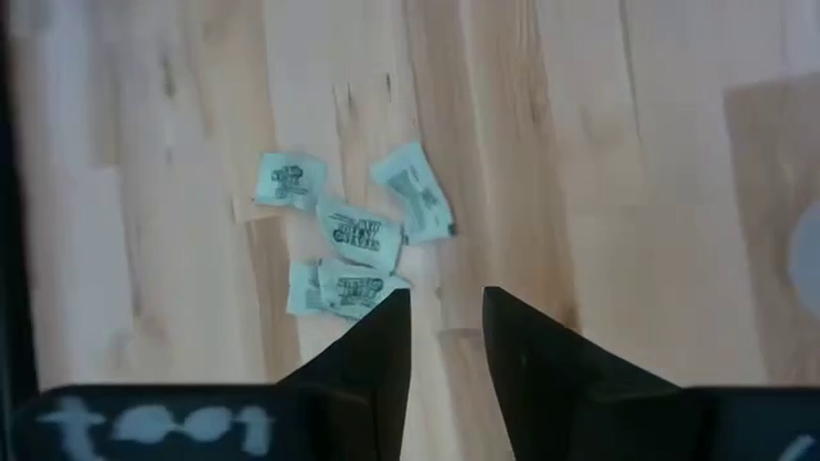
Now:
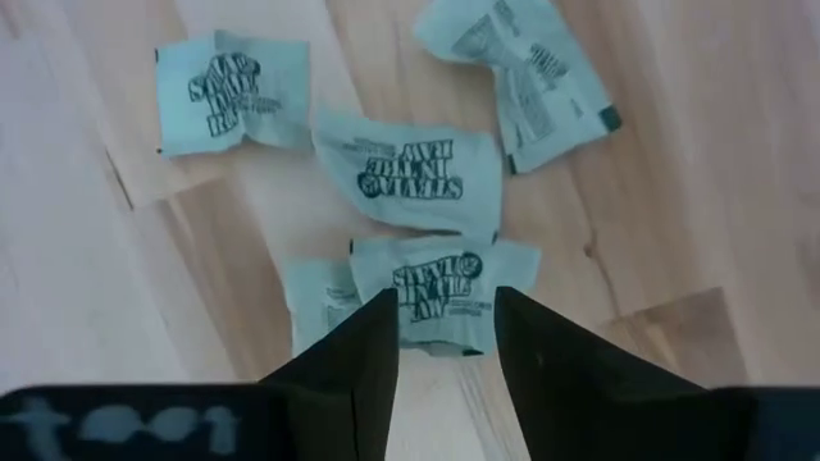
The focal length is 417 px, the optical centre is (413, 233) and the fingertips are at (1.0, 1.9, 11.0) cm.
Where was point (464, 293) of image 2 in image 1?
[371, 297]
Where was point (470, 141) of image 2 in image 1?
[388, 225]
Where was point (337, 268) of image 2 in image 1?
[313, 270]
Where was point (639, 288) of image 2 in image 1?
[459, 316]
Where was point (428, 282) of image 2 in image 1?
[354, 287]
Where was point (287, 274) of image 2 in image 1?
[291, 268]
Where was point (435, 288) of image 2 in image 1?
[357, 291]
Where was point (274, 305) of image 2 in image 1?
[283, 281]
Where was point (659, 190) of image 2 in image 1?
[474, 269]
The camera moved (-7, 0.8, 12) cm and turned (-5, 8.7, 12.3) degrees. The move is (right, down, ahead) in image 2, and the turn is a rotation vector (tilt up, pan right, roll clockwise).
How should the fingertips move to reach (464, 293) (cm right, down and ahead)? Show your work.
Same point in image 1: (371, 297)
Lens distortion: small
Without the rotation = (371, 297) rotated by (5, -8.7, -12.3) degrees = (318, 276)
Shift in x = 318 − 464 = -146 px
Pixels from centre = 318 − 413 = -95 px
Depth = (focal length × move right − pixels from centre × move ahead) ÷ shift = (417 × (-7) − (-95) × 12) ÷ (-146) = (-2919 − (-1140)) ÷ (-146) = -1779 ÷ (-146) = 12.2 cm
Right of the camera = (x − centre x) × depth ÷ focal length = (464 − 413) × 12.2 ÷ 417 = 1.5 cm
Down from the camera = (y − centre y) × depth ÷ focal length = (293 − 233) × 12.2 ÷ 417 = 1.8 cm
From the fingertips = (right, down, depth) − fingertips = (1.5, 1.8, 12.2) − (1.0, 1.9, 11.0) = (0.5, -0.1, 1.2) cm
Between the fingers? maybe
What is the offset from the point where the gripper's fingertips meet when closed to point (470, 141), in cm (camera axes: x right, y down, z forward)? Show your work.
Same point in image 1: (388, 225)
Lens distortion: small
Without the rotation = (388, 225) rotated by (5, -8.7, -12.3) degrees = (318, 201)
Shift in x = 318 − 470 = -152 px
Pixels from centre = 318 − 413 = -95 px
Depth = (focal length × move right − pixels from centre × move ahead) ÷ shift = (417 × (-7) − (-95) × 12) ÷ (-152) = (-2919 − (-1140)) ÷ (-152) = -1779 ÷ (-152) = 11.7 cm
Right of the camera = (x − centre x) × depth ÷ focal length = (470 − 413) × 11.7 ÷ 417 = 1.6 cm
Down from the camera = (y − centre y) × depth ÷ focal length = (141 − 233) × 11.7 ÷ 417 = -2.6 cm
From the fingertips = (right, down, depth) − fingertips = (1.6, -2.6, 11.7) − (1.0, 1.9, 11.0) = (0.6, -4.5, 0.7) cm
Between the fingers? no
